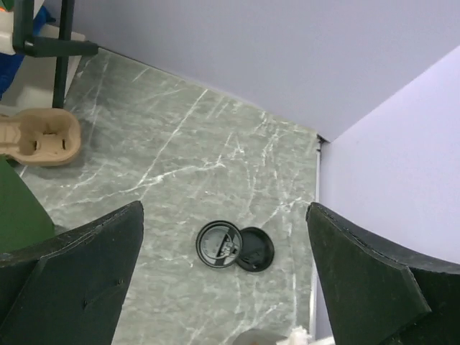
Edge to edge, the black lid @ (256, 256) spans 2.6 inches.
